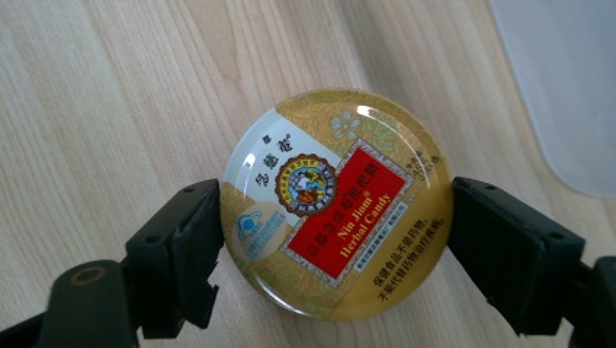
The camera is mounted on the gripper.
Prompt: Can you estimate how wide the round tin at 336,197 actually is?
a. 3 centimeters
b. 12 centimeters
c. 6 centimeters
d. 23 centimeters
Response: c. 6 centimeters

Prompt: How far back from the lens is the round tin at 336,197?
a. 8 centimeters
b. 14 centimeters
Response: a. 8 centimeters

